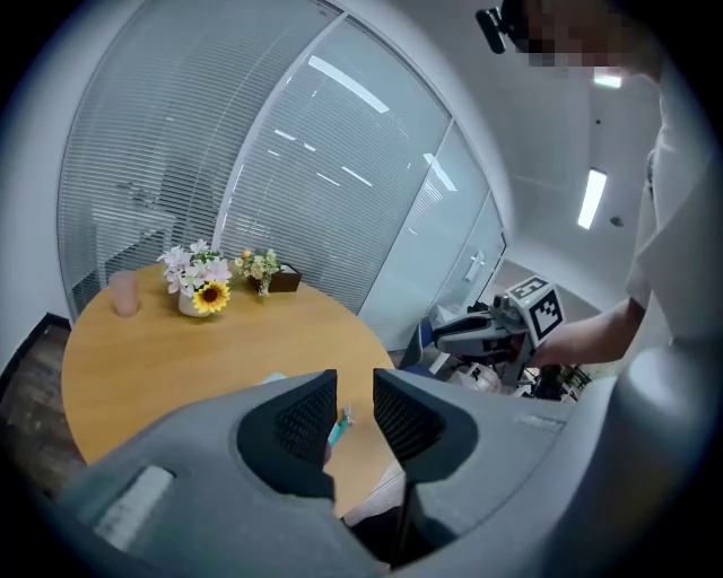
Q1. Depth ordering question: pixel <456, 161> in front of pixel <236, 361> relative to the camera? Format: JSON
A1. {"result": false}

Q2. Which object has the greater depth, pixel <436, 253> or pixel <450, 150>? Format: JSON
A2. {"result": "pixel <436, 253>"}

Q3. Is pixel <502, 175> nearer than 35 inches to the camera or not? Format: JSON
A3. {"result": false}

